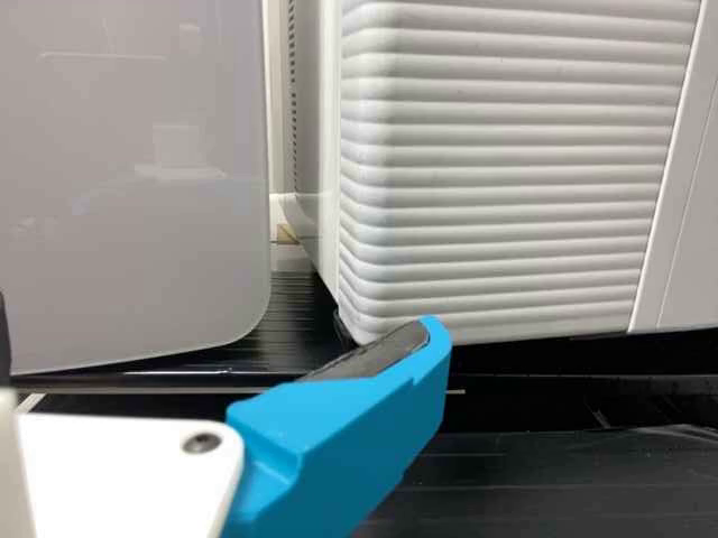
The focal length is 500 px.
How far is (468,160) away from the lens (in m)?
0.157

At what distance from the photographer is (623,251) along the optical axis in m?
0.177

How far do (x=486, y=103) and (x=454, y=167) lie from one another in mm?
20

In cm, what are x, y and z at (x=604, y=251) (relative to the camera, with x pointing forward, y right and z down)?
(17.6, 8.5, -0.6)

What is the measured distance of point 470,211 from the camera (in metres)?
0.163

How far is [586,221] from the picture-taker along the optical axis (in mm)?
171

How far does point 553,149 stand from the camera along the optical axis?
15.9 centimetres

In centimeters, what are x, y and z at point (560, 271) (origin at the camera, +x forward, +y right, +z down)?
(17.6, 7.0, 0.1)

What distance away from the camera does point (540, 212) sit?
16.6 centimetres

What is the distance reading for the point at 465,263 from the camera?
0.169 m

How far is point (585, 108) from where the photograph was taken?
0.155 meters

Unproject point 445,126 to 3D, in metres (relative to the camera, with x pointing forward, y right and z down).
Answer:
(0.151, 0.026, -0.043)

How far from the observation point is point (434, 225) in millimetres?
164
